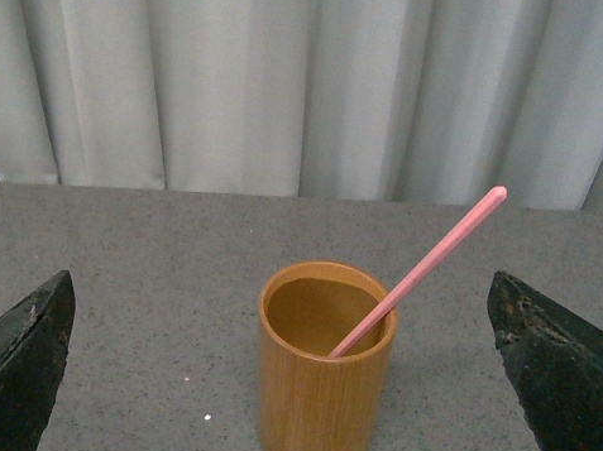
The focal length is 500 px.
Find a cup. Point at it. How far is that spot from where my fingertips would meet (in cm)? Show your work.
Where the fingertips would meet: pixel (270, 284), depth ≈ 10.0 cm
Cup: pixel (319, 402), depth ≈ 29.5 cm
Ahead = object depth − fingertip depth = 29.5 − 10.0 = 19.5 cm
Right of the fingertips ≈ 4.4 cm
Down from the fingertips ≈ 11.3 cm
Straight-line distance = √(ahead² + right² + down²) = √(19.5² + 4.4² + 11.3²) = 23.0 cm
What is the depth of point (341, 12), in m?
0.562
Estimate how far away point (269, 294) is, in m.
0.312
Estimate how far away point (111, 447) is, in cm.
36.0
